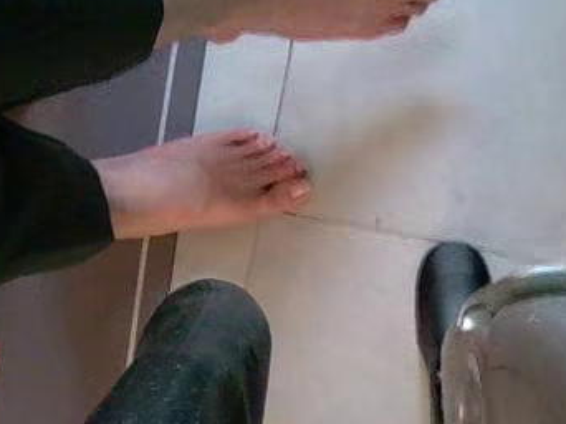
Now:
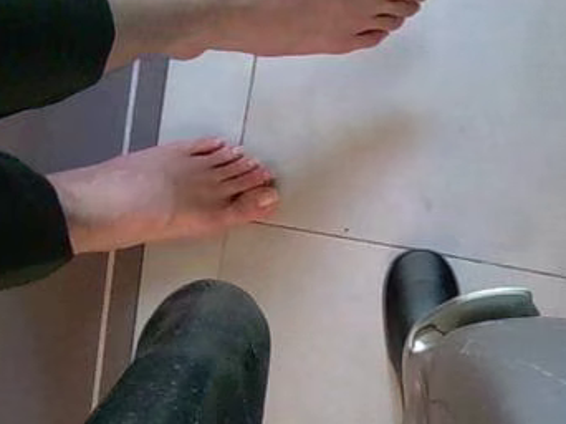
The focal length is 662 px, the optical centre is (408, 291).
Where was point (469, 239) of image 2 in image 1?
[501, 232]
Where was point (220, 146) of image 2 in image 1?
[254, 137]
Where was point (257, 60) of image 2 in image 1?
[292, 48]
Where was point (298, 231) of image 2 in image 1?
[329, 222]
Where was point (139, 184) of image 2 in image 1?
[175, 173]
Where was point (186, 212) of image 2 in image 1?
[220, 201]
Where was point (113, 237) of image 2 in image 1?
[150, 224]
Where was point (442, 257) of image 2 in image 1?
[475, 250]
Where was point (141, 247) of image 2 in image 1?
[175, 236]
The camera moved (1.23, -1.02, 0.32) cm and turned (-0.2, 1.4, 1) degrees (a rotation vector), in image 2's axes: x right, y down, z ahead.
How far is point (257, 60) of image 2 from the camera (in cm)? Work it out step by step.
Match in image 1: (292, 48)
Lens distortion: small
Without the rotation = (292, 48) rotated by (0.2, -1.4, -1) degrees = (271, 46)
Parallax in x = 271 - 257 = 14 px
Pixels from centre = 271 - 408 = -137 px
Depth = (focal length * move right - pixels from centre * move ahead) / parallax = (662 * 1.23 - (-137) * 0.32) / 14 = (814.26 - (-43.84)) / 14 = 858.1 / 14 = 61.3 cm
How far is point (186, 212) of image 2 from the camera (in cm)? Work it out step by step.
Match in image 1: (220, 201)
Lens distortion: small
Without the rotation = (220, 201) rotated by (0.2, -1.4, -1) degrees = (201, 201)
Parallax in x = 201 - 186 = 15 px
Pixels from centre = 201 - 408 = -207 px
Depth = (focal length * move right - pixels from centre * move ahead) / parallax = (662 * 1.23 - (-207) * 0.32) / 15 = (814.26 - (-66.24)) / 15 = 880.5 / 15 = 58.7 cm
